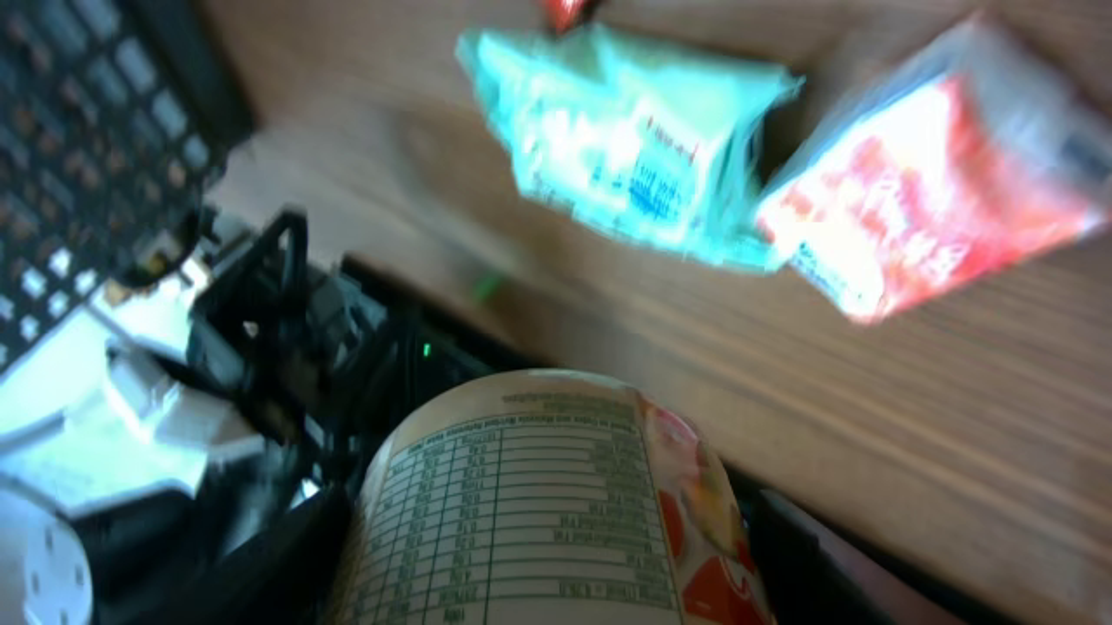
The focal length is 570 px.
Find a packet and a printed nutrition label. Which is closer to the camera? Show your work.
Packet: at (944, 181), depth ≈ 13.3 cm
Printed nutrition label: at (515, 532), depth ≈ 6.6 cm
Depths: 6.6 < 13.3
Closer: printed nutrition label
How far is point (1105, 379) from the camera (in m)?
0.174
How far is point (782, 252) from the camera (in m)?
0.186
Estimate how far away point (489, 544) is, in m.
0.065
